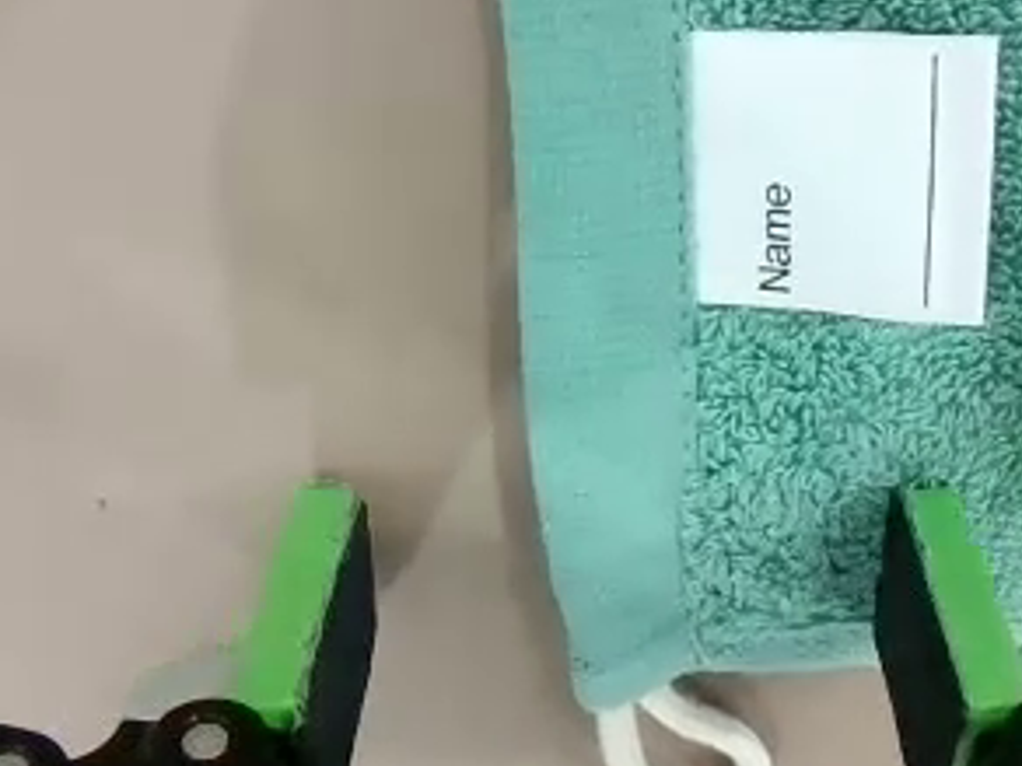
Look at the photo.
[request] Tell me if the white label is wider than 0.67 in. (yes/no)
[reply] Yes
